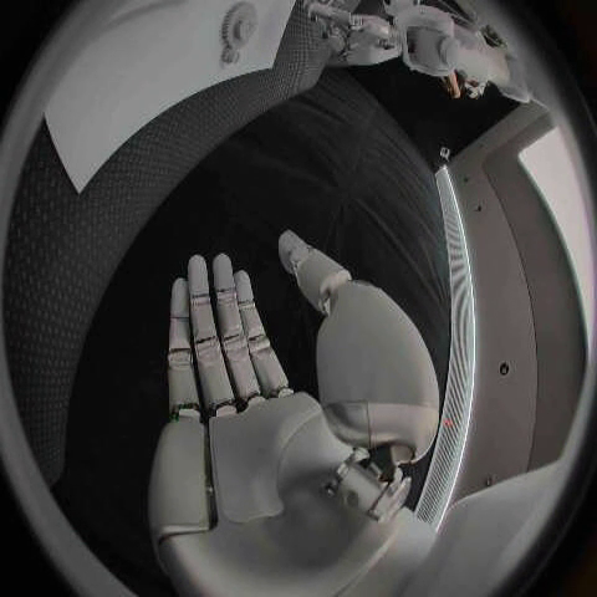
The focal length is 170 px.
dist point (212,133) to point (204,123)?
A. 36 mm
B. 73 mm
A
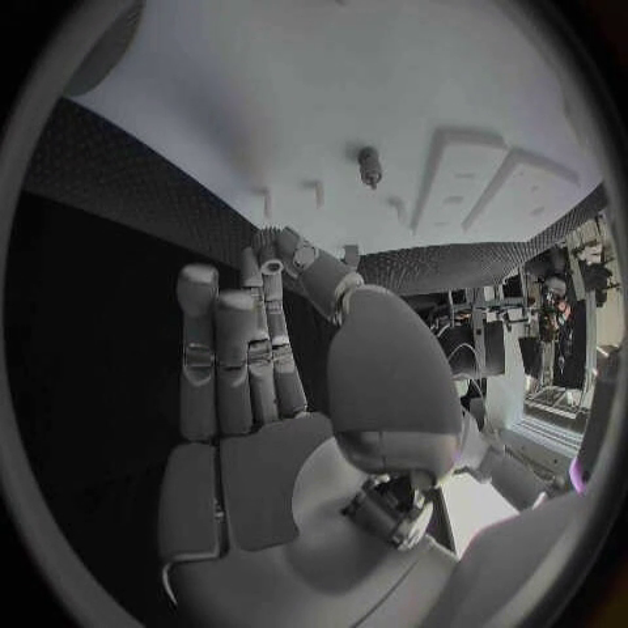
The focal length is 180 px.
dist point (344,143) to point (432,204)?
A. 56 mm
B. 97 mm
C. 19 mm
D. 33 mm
B
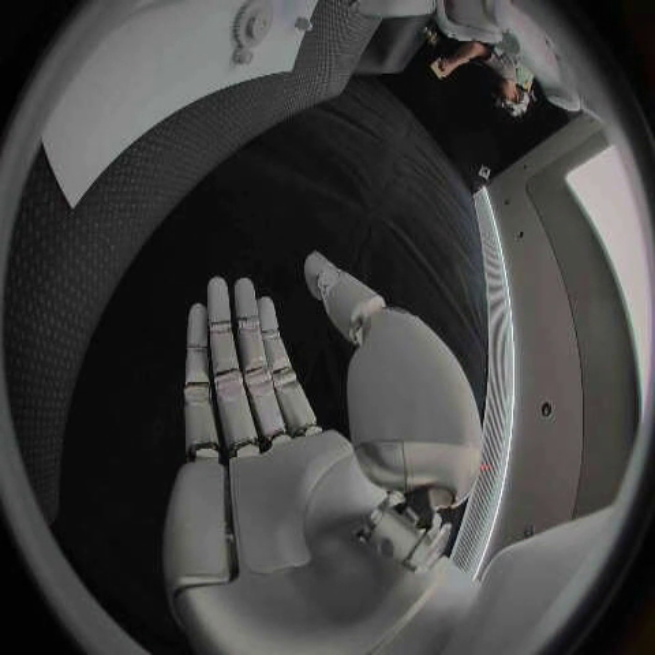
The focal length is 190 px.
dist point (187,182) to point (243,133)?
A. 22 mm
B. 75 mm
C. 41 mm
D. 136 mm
D
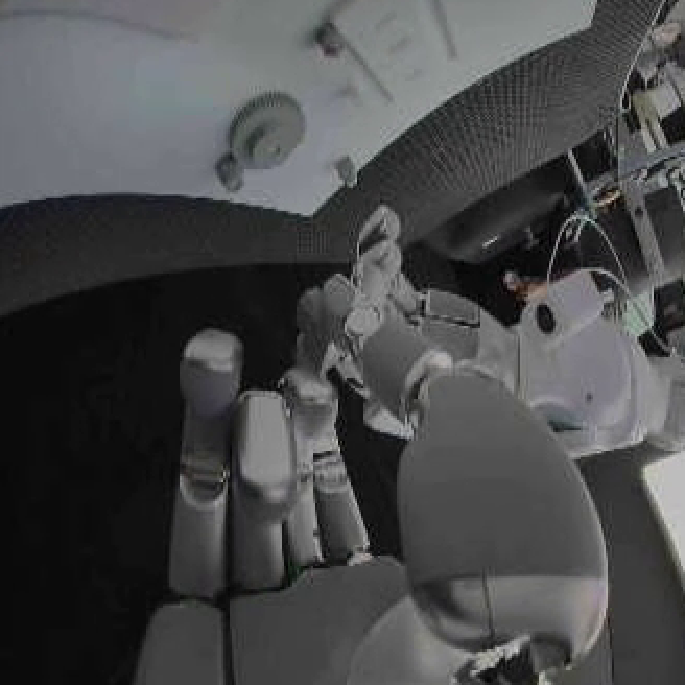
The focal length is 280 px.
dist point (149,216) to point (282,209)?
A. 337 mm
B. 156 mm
B
